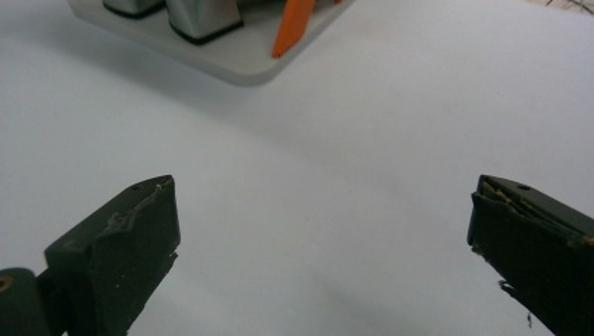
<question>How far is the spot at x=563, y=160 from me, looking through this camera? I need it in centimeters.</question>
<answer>Approximately 19.7 centimeters</answer>
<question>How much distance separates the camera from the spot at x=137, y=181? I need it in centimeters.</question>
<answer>Approximately 18.5 centimeters</answer>
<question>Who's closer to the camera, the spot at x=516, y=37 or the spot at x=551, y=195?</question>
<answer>The spot at x=551, y=195</answer>
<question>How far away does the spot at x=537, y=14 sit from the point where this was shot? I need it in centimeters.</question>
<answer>Approximately 30.5 centimeters</answer>
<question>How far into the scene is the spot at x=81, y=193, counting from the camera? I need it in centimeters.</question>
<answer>Approximately 18.0 centimeters</answer>
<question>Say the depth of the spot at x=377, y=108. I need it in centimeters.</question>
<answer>Approximately 22.4 centimeters</answer>
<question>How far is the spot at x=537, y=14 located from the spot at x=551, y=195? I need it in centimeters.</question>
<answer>Approximately 23.0 centimeters</answer>
